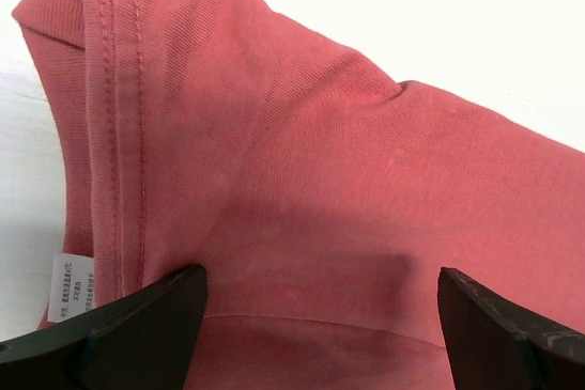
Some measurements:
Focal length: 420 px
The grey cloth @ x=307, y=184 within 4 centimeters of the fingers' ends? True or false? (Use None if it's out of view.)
None
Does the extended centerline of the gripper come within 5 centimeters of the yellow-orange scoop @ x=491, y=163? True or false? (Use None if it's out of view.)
None
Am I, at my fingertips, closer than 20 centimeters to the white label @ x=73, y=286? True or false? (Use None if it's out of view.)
true
